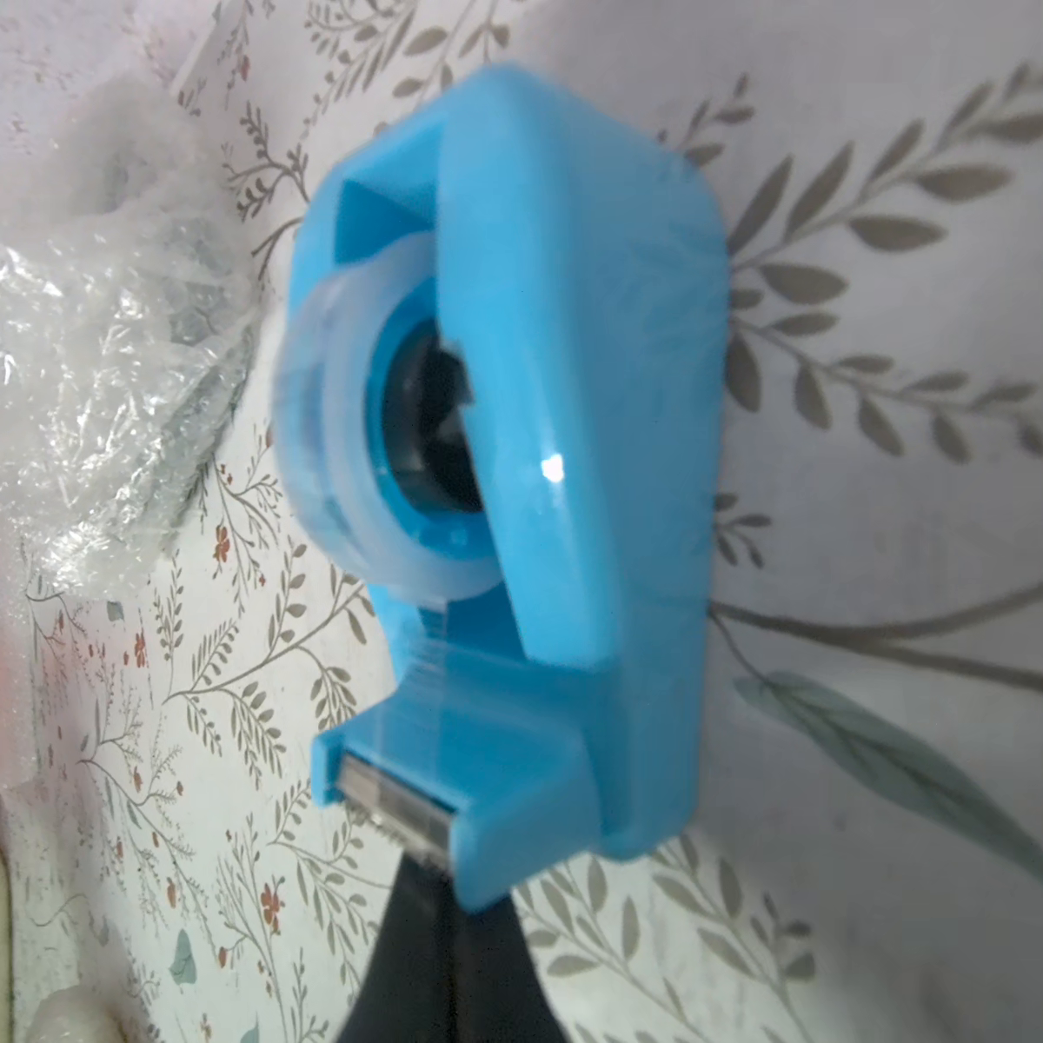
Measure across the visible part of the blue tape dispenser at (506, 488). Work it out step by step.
True size ≈ 6.2 cm
Opposite edges: (280, 474), (714, 502)
Size in the image = √((714 - 280)² + (502 - 474)²) = 435 px
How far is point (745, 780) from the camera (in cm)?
8.5
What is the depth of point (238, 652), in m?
0.206
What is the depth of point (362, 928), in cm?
15.4
